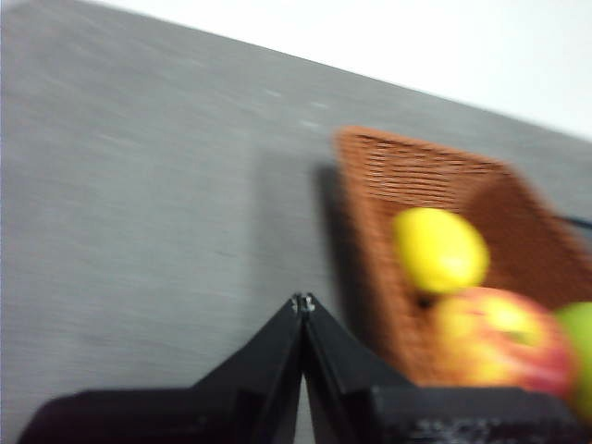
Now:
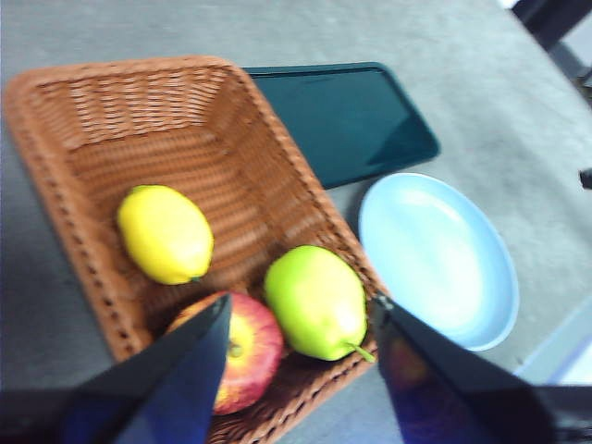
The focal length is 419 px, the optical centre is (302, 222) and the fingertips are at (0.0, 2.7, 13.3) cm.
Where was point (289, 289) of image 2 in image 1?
[578, 327]
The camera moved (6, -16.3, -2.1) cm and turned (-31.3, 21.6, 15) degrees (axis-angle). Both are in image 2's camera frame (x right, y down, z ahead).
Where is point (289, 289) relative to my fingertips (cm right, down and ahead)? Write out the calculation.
Match in image 1: (578, 327)
Lens distortion: small
With the camera's turn undone = (578, 327) rotated by (31.3, -21.6, -15) degrees = (383, 44)
Disparity in y = 44 − 289 = -245 px
Pixels from centre = 44 − 222 = -178 px
Depth = (focal length × move down − pixels from centre × move ahead) / disparity = (419 × (-16.3) − (-178) × (-2.1)) / (-245) = (-6829.7 − 373.8) / (-245) = -7203.5 / (-245) = 29.4 cm
Right of the camera = (x − centre x) × depth / focal length = (289 − 302) × 29.4 / 419 = -0.9 cm
Down from the camera = (y − centre y) × depth / focal length = (289 − 222) × 29.4 / 419 = 4.7 cm
From the fingertips = (right, down, depth) − fingertips = (-0.9, 4.7, 29.4) − (0.0, 2.7, 13.3) = (-0.9, 2.0, 16.1) cm
If I closed now, would that point be between the fingertips? no
